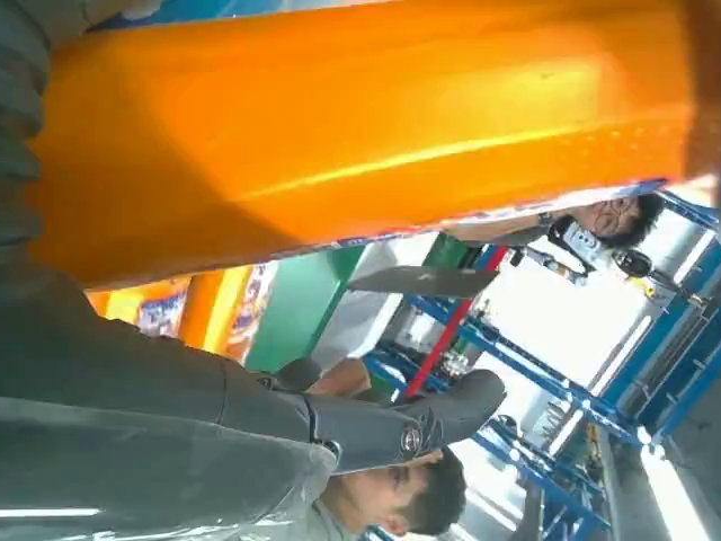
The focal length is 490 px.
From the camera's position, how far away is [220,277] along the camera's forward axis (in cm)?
43.3

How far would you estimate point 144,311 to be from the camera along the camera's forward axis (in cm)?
35.3

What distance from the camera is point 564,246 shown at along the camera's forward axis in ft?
11.524

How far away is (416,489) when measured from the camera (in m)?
0.907

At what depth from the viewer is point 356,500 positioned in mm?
927

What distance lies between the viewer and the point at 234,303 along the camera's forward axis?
0.457m

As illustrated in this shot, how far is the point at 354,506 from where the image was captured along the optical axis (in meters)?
0.929
